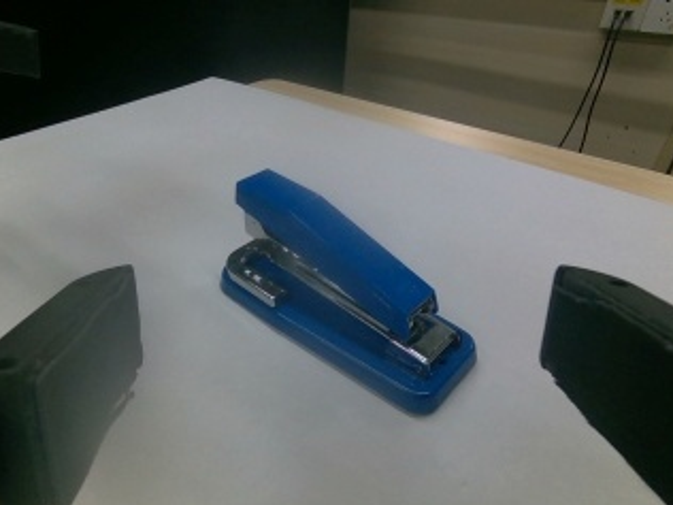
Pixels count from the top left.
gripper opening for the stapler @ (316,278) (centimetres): 6
